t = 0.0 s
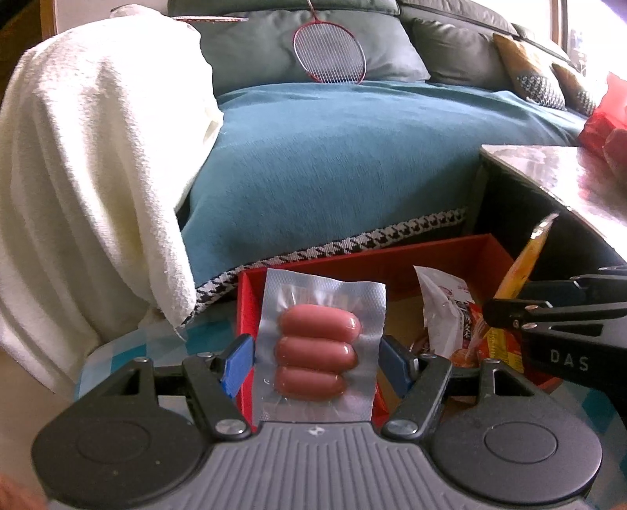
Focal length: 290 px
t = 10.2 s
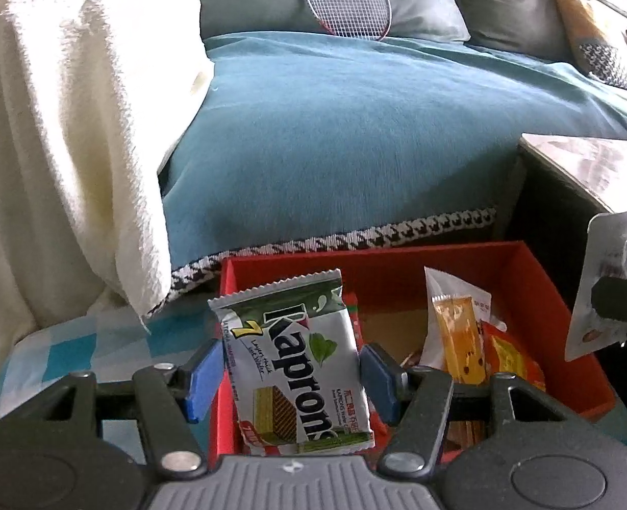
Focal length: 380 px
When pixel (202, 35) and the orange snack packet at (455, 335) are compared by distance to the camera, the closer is the orange snack packet at (455, 335).
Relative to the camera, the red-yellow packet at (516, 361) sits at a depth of 0.263 m.
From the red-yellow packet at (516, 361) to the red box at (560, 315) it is 0.060 m.
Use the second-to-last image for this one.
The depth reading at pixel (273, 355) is 0.148 m.
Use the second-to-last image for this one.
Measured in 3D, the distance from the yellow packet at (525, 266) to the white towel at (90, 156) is 0.312 m.
